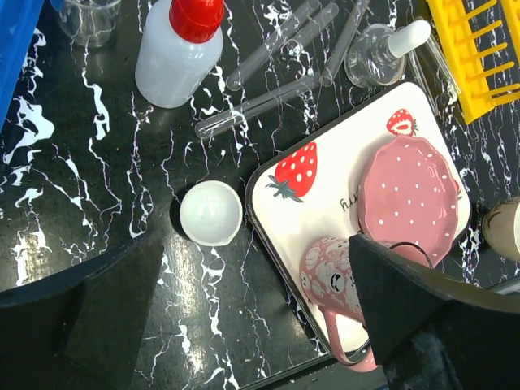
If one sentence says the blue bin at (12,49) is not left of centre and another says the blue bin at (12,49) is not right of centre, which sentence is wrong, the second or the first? the first
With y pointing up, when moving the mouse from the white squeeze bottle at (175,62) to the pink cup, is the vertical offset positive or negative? negative
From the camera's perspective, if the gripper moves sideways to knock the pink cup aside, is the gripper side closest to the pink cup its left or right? right
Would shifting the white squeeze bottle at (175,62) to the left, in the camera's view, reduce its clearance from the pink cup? no
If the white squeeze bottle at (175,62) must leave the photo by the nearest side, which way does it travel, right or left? left
